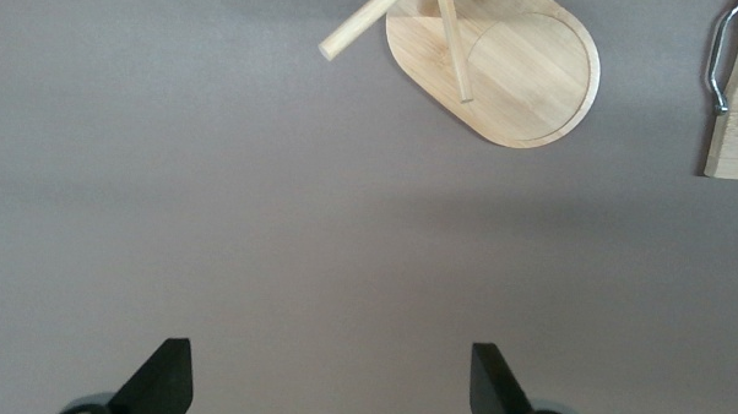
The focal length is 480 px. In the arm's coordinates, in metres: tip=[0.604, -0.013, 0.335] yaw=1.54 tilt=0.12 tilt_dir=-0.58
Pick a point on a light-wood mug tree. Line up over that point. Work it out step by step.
Light-wood mug tree: pixel (482, 39)
Spot straight below the gripper: (372, 186)
Gap right in the picture ≈ 0.109 m
Gap up in the picture ≈ 0.144 m
Picture right, in the arm's axes = (cos(yaw), sin(yaw)) = (cos(1.54), sin(1.54)) = (0.031, 1.000)
Picture up, in the arm's axes = (-sin(yaw), cos(yaw)) = (-1.000, 0.031)
Move = gap right * picture right + gap up * picture up = 0.109 * (0.031, 1.000) + 0.144 * (-1.000, 0.031) = (-0.141, 0.113) m
Target = tip + move = (0.604, -0.013) + (-0.141, 0.113) = (0.463, 0.100) m
Length of the move = sqrt((-0.141)^2 + 0.113^2) = 0.181 m
Lined up to begin with (within 0.02 m)? 0.181 >= 0.02, so no
